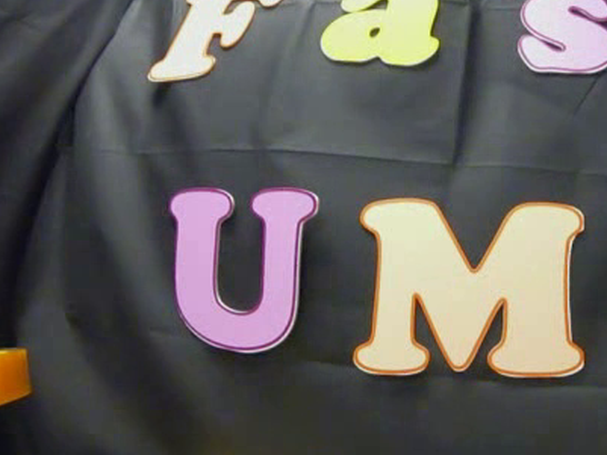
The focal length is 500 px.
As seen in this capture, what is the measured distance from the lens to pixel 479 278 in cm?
70.3

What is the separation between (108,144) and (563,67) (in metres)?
0.894

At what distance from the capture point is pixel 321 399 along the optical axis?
754 mm

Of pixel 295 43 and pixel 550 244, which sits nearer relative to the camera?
pixel 550 244

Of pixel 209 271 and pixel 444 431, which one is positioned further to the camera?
pixel 209 271

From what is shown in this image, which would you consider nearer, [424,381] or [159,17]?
[424,381]

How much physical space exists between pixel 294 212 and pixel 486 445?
1.739ft

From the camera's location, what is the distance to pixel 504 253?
703 mm

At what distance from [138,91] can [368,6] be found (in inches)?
20.56

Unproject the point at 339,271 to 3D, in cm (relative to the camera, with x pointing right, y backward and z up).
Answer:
(5.8, -78.4, -8.0)

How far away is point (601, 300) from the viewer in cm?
63.0

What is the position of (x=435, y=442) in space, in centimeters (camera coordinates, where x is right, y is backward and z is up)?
(18.6, -67.2, -38.4)

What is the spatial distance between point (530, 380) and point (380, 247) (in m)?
0.337

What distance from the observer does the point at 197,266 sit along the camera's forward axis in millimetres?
823

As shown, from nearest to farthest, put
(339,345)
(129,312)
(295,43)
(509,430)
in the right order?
(509,430) → (339,345) → (129,312) → (295,43)

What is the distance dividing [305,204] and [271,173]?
94 mm

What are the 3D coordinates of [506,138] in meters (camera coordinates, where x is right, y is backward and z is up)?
(0.340, -0.769, 0.181)

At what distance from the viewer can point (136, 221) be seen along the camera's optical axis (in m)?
0.853

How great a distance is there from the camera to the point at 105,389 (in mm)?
828

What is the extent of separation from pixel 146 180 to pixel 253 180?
0.703 feet

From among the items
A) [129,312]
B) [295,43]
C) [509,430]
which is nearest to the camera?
[509,430]

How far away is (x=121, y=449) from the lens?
0.830 m

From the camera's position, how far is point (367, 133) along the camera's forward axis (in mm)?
828
